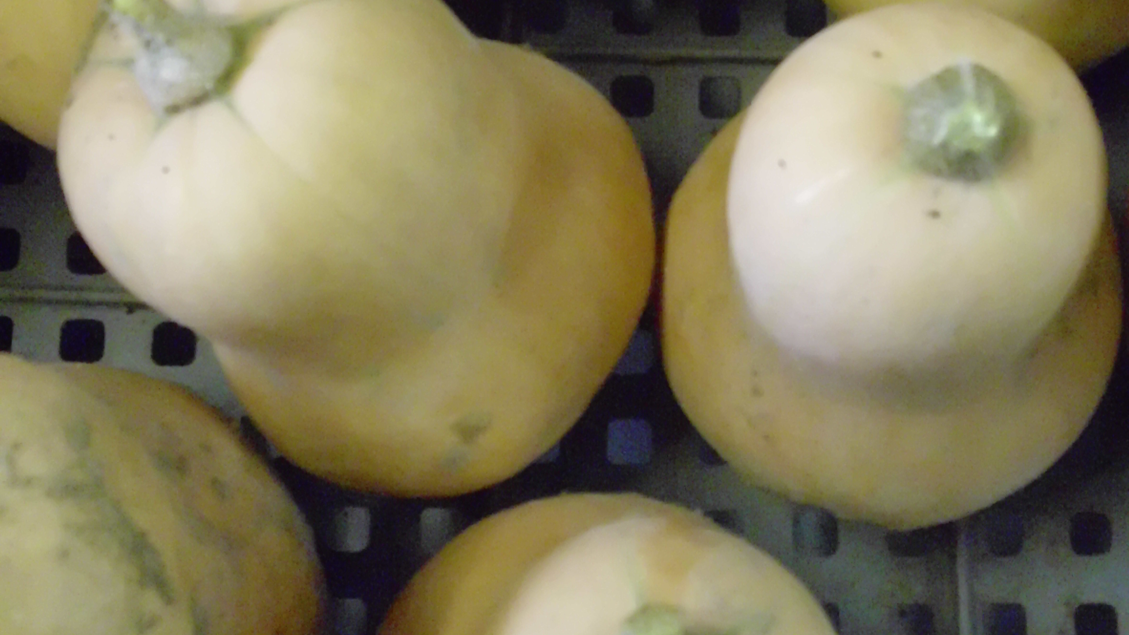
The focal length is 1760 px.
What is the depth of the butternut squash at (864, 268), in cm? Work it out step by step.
Opposite edges: (897, 4), (897, 530)
Actual size ≈ 11.2 cm
Apparent size = 530 − 4 = 526 px
Depth = focal length × actual size ÷ apparent size = 1760 × 11.2 ÷ 526 = 37.5 cm
